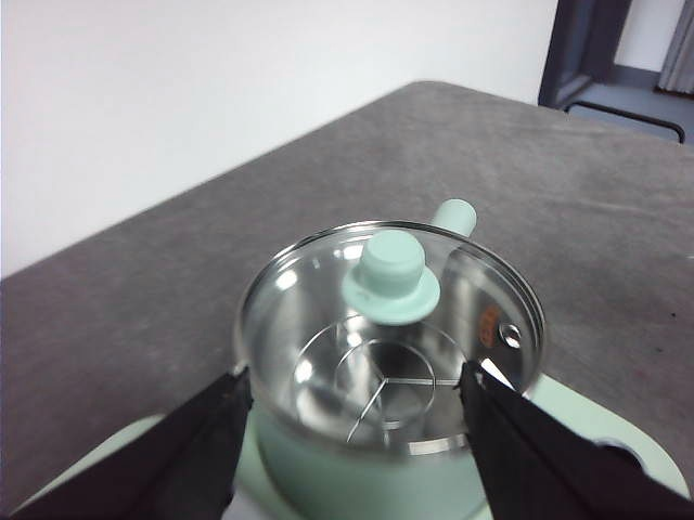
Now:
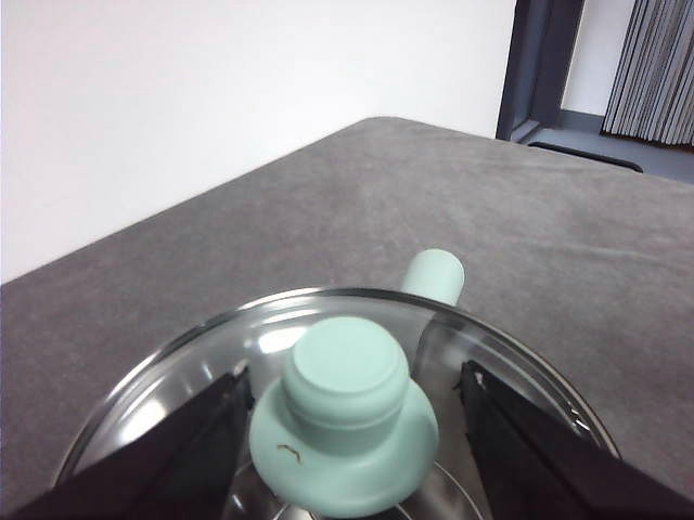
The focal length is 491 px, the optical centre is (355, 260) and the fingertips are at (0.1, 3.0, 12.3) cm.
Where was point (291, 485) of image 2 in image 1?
[365, 312]
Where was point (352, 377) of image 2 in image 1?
[396, 258]
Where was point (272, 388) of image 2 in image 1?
[354, 269]
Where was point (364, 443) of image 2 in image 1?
[400, 288]
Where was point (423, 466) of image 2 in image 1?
[430, 305]
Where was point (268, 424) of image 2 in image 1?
[351, 284]
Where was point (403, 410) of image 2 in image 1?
[421, 277]
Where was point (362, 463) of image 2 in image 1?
[398, 300]
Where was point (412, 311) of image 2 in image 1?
[438, 239]
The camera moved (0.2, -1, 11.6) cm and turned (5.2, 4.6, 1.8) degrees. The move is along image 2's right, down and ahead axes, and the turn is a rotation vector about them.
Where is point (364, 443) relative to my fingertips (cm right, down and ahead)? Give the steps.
Same point in image 1: (400, 288)
Lens distortion: small
Corrected for the turn = (400, 288) rotated by (-5.2, -4.6, -1.8) degrees = (362, 332)
Parallax in y = 332 - 443 = -111 px
Pixels from centre = 332 - 260 = 72 px
Depth = (focal length * move down - pixels from centre * move ahead) / parallax = (491 * (-1) - 72 * 11.6) / (-111) = (-491 - 835.2) / (-111) = -1326.2 / (-111) = 11.9 cm
Right of the camera = (x - centre x) * depth / focal length = (364 - 355) * 11.9 / 491 = 0.2 cm
Down from the camera = (y - centre y) * depth / focal length = (443 - 260) * 11.9 / 491 = 4.4 cm
From the fingertips = (right, down, depth) - fingertips = (0.2, 4.4, 11.9) - (0.1, 3.0, 12.3) = (0.1, 1.4, -0.4) cm
Between the fingers? maybe
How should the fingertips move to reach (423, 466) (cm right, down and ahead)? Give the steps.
Same point in image 1: (430, 305)
Lens distortion: small
Corrected for the turn = (430, 305) rotated by (-5.2, -4.6, -1.8) degrees = (393, 348)
Parallax in y = 348 - 466 = -118 px
Pixels from centre = 348 - 260 = 88 px
Depth = (focal length * move down - pixels from centre * move ahead) / parallax = (491 * (-1) - 88 * 11.6) / (-118) = (-491 - 1020.8) / (-118) = -1511.8 / (-118) = 12.8 cm
Right of the camera = (x - centre x) * depth / focal length = (423 - 355) * 12.8 / 491 = 1.8 cm
Down from the camera = (y - centre y) * depth / focal length = (466 - 260) * 12.8 / 491 = 5.4 cm
From the fingertips = (right, down, depth) - fingertips = (1.8, 5.4, 12.8) - (0.1, 3.0, 12.3) = (1.7, 2.4, 0.5) cm
Between the fingers? no
